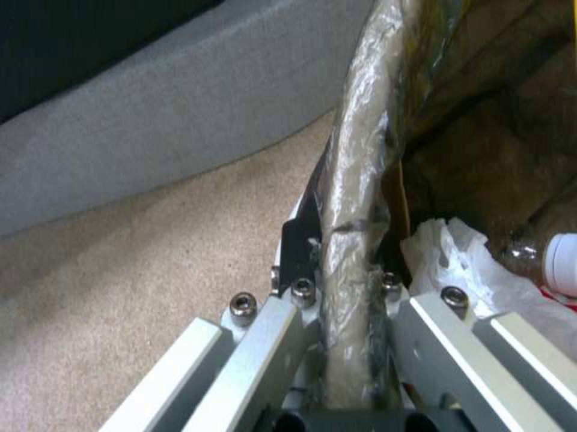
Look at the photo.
Q: What distance separates the white cap at x=562, y=263 from the camera? (in m)
A: 0.187 m from the camera.
Q: Estimate the depth separation of the point at x=44, y=408 relative to the point at x=169, y=57. (in m)
A: My estimate is 0.074 m.
Q: how far apart the point at x=44, y=408 and the white cap at x=562, y=263
(in m)
A: About 0.589 m.
Q: Tell me the distance from the viewpoint to the point at x=92, y=323. (in m)
A: 0.440 m or so.
Q: The point at x=552, y=286 to the point at x=186, y=68, how far? (in m)
A: Straight line: 0.369 m.
Q: Not the pixel distance, the real one: how far is the point at x=174, y=152 from the point at x=50, y=395? (in m)
A: ~0.312 m
Q: For this photo, is the point at x=186, y=68 or the point at x=50, y=395 closer to the camera?
A: The point at x=186, y=68 is nearer.
